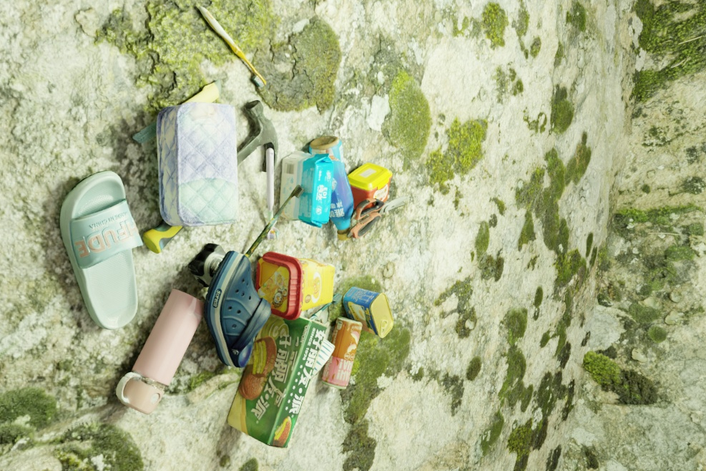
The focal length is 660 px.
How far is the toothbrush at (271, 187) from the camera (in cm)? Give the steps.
Edges: (270, 147), (271, 238)
True size across the view ~ 16.6 cm
Size in pixels = sqrt((271 - 270)**2 + (238 - 147)**2) = 91 px
Depth = focal length * true size / size in pixels = 660 * 16.6 / 91 = 120.4 cm
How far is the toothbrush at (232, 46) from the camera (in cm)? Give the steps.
Edges: (199, 5), (264, 86)
True size across the view ~ 17.6 cm
Size in pixels = sqrt((264 - 199)**2 + (86 - 5)**2) = 104 px
Depth = focal length * true size / size in pixels = 660 * 17.6 / 104 = 111.7 cm
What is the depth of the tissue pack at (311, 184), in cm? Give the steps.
Edges: (307, 153), (308, 224)
True size across the view ~ 13.4 cm
Size in pixels = sqrt((308 - 307)**2 + (224 - 153)**2) = 71 px
Depth = focal length * true size / size in pixels = 660 * 13.4 / 71 = 124.6 cm
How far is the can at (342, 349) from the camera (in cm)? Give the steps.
Edges: (350, 319), (332, 386)
True size across the view ~ 15.0 cm
Size in pixels = sqrt((350 - 332)**2 + (386 - 319)**2) = 69 px
Depth = focal length * true size / size in pixels = 660 * 15.0 / 69 = 143.5 cm
